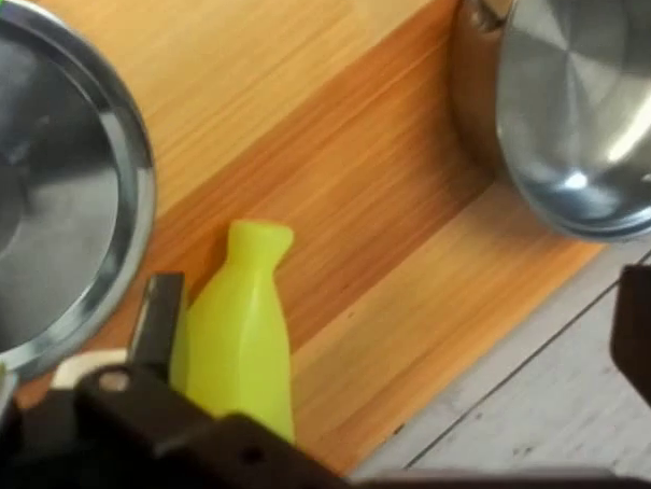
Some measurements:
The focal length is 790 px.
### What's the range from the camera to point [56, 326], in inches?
7.4

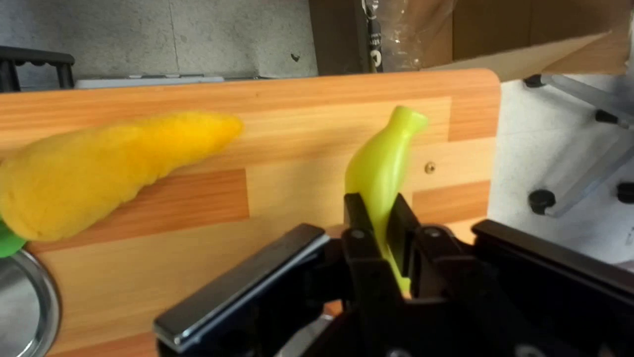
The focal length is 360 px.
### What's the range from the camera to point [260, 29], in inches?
29.0

